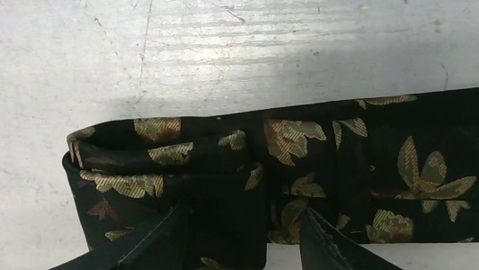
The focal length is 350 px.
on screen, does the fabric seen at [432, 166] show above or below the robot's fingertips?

above

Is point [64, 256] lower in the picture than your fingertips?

yes

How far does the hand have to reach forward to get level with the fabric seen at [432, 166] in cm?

1.3

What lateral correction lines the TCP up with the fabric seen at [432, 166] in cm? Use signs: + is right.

7.8

